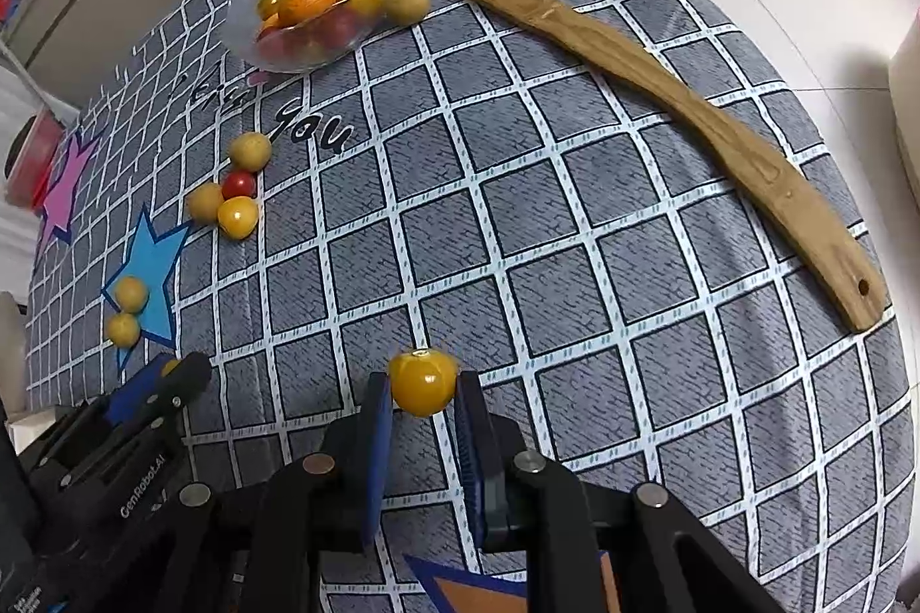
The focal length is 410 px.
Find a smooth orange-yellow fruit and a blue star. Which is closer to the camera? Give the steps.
Smooth orange-yellow fruit: at (424, 373), depth: about 11.2 cm
Blue star: at (151, 256), depth: about 25.2 cm
Comparison: 11.2 < 25.2
Closer to the camera: smooth orange-yellow fruit
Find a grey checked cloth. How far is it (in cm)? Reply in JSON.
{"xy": [509, 211], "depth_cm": 16.9}
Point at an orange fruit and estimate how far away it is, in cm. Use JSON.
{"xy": [306, 1], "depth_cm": 19.1}
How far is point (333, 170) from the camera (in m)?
0.207
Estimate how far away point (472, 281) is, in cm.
16.8
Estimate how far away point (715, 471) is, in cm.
11.5
